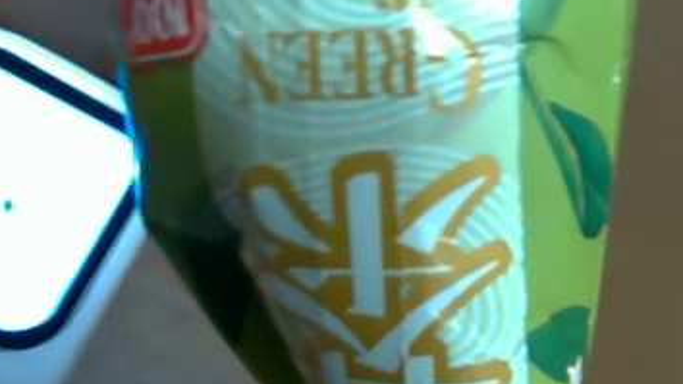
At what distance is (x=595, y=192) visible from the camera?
2.52 inches

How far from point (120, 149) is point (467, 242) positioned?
19.8cm

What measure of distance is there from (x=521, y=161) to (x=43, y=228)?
0.659ft

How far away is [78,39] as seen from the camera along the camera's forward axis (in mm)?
325

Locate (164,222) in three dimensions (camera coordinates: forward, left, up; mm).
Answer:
(71, 19, -3)

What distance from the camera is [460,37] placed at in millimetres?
57

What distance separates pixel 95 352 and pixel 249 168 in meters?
0.257

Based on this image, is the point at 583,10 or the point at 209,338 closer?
the point at 583,10

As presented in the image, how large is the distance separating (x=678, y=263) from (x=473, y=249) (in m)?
0.289

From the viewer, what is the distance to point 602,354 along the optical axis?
0.390 m

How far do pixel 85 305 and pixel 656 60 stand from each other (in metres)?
0.222

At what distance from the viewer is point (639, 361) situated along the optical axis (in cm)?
38.0

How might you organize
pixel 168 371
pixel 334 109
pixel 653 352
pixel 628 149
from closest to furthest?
pixel 334 109 < pixel 628 149 < pixel 168 371 < pixel 653 352

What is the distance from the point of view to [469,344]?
0.198 feet

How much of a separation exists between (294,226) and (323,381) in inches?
0.65

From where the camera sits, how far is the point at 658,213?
0.913 ft

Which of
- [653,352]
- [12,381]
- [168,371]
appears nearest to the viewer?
[12,381]

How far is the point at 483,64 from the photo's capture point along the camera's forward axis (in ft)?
0.190

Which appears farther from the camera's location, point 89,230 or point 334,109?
point 89,230

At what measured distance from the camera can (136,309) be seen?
0.303 m

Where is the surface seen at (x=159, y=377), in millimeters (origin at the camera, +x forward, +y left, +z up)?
(297, 80, -83)

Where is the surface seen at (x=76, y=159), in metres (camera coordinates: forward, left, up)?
(0.230, 0.089, 0.011)

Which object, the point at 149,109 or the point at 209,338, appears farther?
the point at 209,338
